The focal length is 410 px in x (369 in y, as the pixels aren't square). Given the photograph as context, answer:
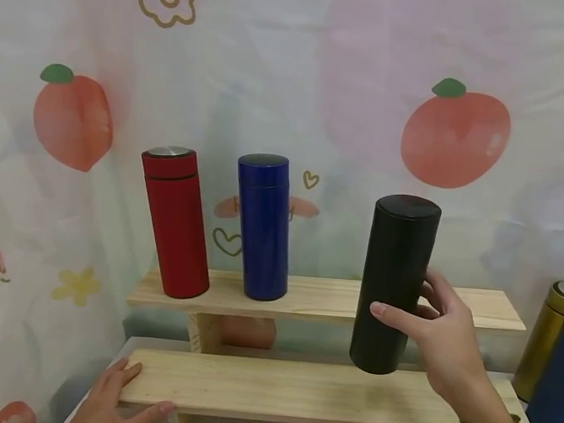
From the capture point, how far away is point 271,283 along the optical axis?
1.863 ft

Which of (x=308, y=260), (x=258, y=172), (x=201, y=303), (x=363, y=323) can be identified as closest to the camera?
(x=363, y=323)

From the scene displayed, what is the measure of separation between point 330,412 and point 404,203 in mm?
320

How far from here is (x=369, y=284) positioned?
41.7 cm

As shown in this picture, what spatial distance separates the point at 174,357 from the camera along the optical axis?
594 millimetres

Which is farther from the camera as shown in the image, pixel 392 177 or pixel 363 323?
pixel 392 177

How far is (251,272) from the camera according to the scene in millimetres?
565

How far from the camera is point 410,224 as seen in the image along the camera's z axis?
37.3cm

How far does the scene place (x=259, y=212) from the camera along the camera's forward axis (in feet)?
1.724

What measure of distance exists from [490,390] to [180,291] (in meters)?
0.412

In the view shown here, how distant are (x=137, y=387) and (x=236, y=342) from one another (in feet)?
0.671

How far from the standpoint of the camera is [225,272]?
2.150ft

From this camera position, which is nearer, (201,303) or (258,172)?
(258,172)

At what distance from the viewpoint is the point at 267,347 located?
2.345ft

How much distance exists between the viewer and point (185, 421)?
0.587m

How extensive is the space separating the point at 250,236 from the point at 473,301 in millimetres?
338

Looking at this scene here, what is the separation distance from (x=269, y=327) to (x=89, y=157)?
415 millimetres

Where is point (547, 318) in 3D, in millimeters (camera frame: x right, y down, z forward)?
(375, 169, 540)

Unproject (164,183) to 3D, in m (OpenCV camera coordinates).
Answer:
(-0.145, -0.038, 0.523)

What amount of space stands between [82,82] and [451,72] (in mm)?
511

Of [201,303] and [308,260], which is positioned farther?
[308,260]

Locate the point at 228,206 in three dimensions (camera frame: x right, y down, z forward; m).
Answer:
(-0.080, -0.008, 0.626)

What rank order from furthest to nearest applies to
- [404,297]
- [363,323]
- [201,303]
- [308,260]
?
[308,260] → [201,303] → [363,323] → [404,297]
